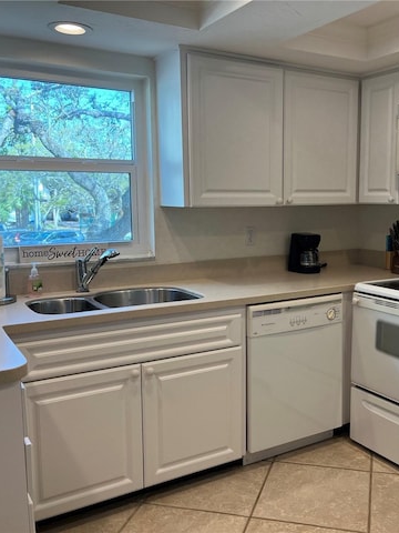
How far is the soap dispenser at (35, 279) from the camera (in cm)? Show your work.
Edge pixels: (35, 263), (35, 295)
True size ≈ 15.5 cm
Size in pixels = 295 − 263 = 32 px
Focal length ≈ 520 px
Distance from the camera = focal length × true size ÷ size in pixels = 520 × 15.5 ÷ 32 = 251.9 cm
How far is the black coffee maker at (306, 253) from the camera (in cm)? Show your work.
Edge pixels: (307, 232), (307, 273)
True size ≈ 25.5 cm
Size in pixels = 273 − 232 = 41 px
Distance from the camera = focal length × true size ÷ size in pixels = 520 × 25.5 ÷ 41 = 323.4 cm
